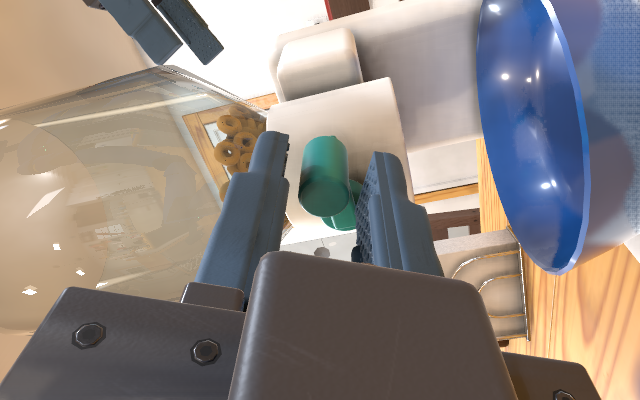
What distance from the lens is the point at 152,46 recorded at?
347 millimetres

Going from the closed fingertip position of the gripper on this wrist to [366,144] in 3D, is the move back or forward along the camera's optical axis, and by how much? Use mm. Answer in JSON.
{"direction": "forward", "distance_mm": 37}

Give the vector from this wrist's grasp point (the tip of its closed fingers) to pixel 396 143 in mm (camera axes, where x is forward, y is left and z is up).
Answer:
(35, -33, 16)

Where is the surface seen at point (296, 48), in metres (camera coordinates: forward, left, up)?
(0.244, 0.014, 0.088)

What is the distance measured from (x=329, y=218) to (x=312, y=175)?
0.06 m

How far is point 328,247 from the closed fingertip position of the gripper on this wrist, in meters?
3.12

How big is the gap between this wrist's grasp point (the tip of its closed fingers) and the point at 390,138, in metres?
0.05

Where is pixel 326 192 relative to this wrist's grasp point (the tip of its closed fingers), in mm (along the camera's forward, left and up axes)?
(-15, -1, -7)

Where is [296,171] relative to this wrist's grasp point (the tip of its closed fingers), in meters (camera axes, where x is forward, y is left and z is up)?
(0.044, 0.013, 0.004)

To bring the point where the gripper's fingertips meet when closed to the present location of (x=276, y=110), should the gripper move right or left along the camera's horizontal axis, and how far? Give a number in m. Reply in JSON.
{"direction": "left", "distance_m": 0.024}

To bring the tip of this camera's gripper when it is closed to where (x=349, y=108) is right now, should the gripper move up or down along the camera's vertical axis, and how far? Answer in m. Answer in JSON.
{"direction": "up", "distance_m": 0.034}

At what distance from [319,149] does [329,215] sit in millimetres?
25

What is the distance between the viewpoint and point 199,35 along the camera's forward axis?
443 mm

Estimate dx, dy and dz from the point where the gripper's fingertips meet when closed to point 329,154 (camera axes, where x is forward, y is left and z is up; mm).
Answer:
(-6, -2, 7)

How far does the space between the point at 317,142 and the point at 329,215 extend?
0.03m

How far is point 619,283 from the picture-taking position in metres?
0.28

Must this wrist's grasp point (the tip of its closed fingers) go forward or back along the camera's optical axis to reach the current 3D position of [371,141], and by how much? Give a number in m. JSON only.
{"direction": "forward", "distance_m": 0.037}

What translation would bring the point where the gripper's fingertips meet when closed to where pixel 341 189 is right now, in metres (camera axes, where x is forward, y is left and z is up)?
(-0.015, -0.006, -0.006)

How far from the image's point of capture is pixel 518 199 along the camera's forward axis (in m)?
0.26

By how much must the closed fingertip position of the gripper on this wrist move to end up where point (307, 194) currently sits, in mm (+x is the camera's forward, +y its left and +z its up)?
(-14, 6, -8)
